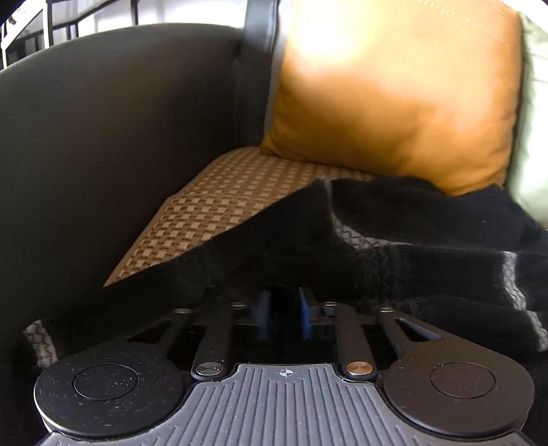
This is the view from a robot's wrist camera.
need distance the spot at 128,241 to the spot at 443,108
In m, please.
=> Best guess: 0.408 meters.
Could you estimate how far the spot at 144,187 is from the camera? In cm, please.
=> Around 26.2 centimeters.
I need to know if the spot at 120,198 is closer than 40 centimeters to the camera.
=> yes
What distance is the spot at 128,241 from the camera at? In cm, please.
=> Estimated at 24.2 centimeters.
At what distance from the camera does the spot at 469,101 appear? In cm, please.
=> Roughly 23.4 centimeters.
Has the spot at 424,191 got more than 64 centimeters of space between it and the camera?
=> no
